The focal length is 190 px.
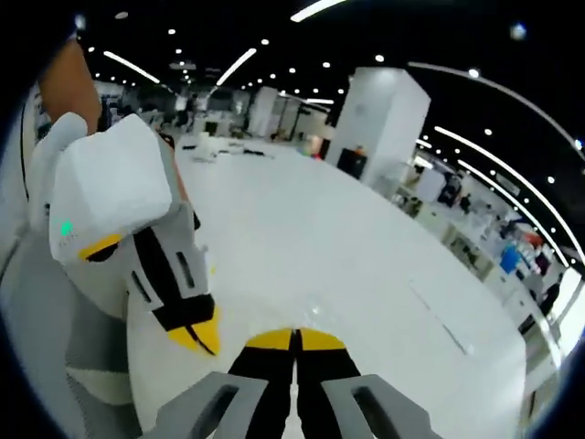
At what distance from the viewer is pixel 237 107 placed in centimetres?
416.3

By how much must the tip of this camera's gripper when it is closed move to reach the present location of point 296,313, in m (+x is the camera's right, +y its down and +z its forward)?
(-0.006, 0.068, 0.157)

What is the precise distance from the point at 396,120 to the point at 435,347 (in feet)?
8.59

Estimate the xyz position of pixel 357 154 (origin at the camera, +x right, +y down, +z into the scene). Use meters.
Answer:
(0.824, -1.016, 2.227)

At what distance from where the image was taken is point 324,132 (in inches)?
181.84

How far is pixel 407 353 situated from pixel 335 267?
0.24m

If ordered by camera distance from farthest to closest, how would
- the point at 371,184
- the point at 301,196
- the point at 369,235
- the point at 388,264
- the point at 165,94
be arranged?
the point at 165,94 → the point at 371,184 → the point at 301,196 → the point at 369,235 → the point at 388,264

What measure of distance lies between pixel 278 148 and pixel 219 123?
141.39 inches

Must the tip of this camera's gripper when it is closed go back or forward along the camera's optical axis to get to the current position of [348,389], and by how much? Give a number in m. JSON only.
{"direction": "back", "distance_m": 0.079}

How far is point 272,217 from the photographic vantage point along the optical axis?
0.51m

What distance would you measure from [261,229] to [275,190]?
0.880 ft

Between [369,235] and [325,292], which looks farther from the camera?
[369,235]

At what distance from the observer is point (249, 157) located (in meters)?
0.99

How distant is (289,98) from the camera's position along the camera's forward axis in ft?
14.21

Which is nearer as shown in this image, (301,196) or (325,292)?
(325,292)

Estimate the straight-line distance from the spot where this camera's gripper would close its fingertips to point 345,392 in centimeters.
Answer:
8.1

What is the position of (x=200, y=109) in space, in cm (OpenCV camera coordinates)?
(-240.1, -323.4, 384.7)

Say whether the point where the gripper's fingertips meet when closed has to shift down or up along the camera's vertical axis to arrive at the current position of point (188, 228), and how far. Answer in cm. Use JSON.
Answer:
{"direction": "up", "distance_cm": 5.9}

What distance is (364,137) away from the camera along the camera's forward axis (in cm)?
223.2

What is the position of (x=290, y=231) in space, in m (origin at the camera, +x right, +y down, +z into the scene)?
(-0.007, -0.005, 0.476)

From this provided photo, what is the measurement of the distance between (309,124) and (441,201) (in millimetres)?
3836

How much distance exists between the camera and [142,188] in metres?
0.07

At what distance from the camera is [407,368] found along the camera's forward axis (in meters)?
0.23

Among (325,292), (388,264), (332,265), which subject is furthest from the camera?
(388,264)

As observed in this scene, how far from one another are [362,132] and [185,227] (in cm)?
272.2

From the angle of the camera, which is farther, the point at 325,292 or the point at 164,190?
the point at 325,292

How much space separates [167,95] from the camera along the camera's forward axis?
3240mm
